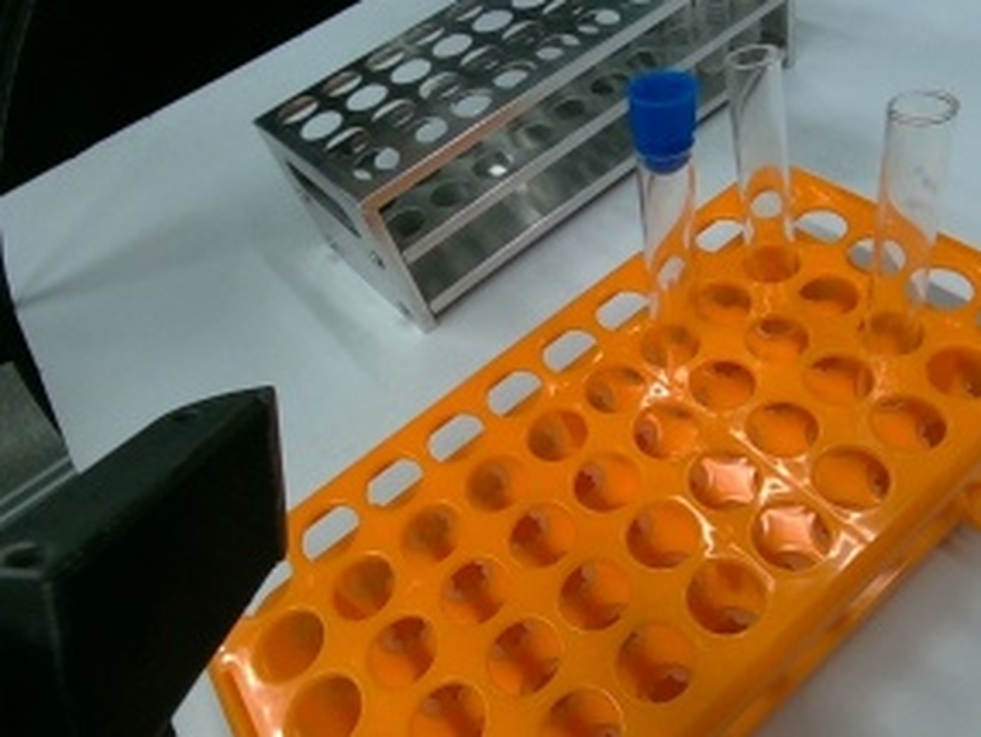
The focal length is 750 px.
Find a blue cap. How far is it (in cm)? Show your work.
Position in the image: (662, 87)
Opposite edges: (662, 70), (662, 170)
Apparent span = 170 - 70 = 100 px
Real span: about 2.3 cm
Depth = focal length * real span / apparent span = 750 * 2.3 / 100 = 17.2 cm
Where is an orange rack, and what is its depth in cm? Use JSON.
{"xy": [597, 556], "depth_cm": 19.0}
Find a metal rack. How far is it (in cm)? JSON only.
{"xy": [456, 139], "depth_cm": 28.7}
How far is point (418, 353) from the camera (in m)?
0.322
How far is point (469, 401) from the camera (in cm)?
23.2
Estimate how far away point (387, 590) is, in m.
0.207
